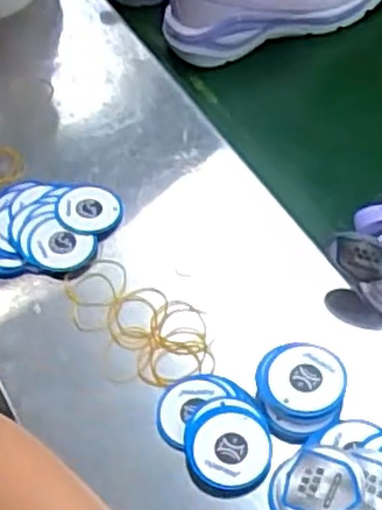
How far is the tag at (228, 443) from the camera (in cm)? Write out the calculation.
Opposite edges: (228, 401), (228, 497)
True size ≈ 5.8 cm
Size in pixels = 497 - 401 = 96 px
Focal length ≈ 770 px
Distance = focal length × true size / size in pixels = 770 × 5.8 / 96 = 46.5 cm
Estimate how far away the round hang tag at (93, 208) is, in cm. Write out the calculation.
Opposite edges: (56, 212), (123, 212)
True size ≈ 5.0 cm
Size in pixels = 123 - 56 = 67 px
Distance = focal length × true size / size in pixels = 770 × 5.0 / 67 = 57.5 cm
